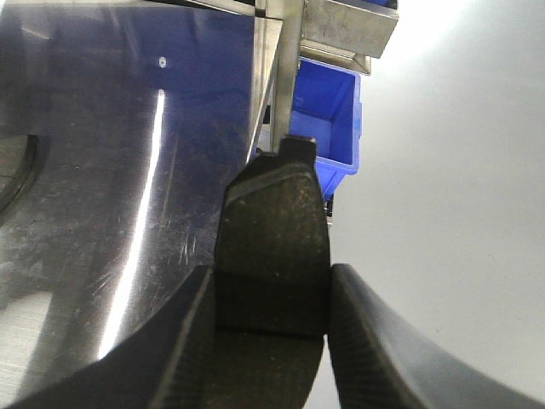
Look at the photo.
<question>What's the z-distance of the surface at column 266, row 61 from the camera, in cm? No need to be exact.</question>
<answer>51</answer>
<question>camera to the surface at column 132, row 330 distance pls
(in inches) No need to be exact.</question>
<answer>12</answer>
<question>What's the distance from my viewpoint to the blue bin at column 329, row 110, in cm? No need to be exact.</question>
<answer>140</answer>
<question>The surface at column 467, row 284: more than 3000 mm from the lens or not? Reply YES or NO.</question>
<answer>NO</answer>
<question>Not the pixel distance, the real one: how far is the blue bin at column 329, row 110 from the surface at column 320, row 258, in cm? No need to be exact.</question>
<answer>132</answer>
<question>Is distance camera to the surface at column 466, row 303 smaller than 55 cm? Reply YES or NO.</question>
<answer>NO</answer>
